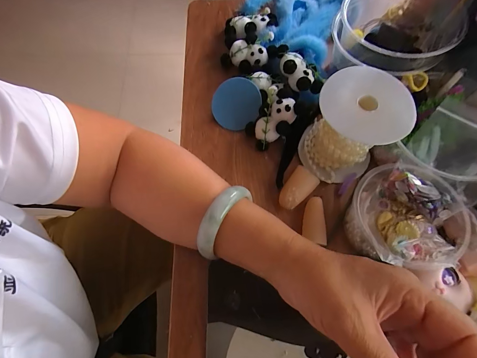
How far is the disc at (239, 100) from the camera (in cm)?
31.1
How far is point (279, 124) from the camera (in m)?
0.278
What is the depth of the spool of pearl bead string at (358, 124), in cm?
26.6
